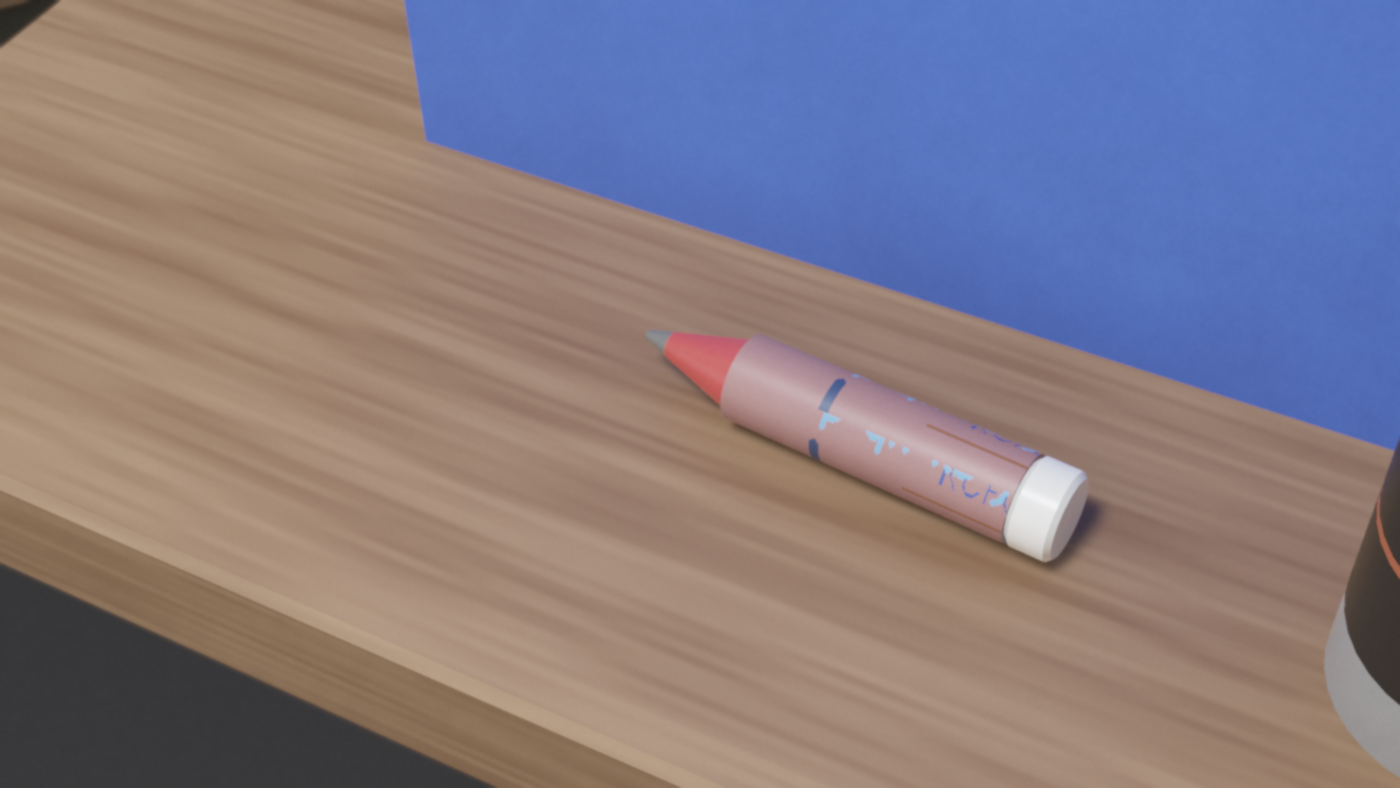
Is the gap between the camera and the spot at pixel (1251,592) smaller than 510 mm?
yes

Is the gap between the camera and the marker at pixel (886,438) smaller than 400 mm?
yes

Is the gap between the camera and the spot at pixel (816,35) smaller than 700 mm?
yes

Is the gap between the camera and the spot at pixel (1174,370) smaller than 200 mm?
no

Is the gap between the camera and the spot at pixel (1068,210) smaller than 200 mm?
no

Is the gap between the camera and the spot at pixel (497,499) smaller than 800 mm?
yes

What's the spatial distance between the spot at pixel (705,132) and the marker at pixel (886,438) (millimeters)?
roughly 78 mm

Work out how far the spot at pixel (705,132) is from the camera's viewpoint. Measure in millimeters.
roughly 371 mm

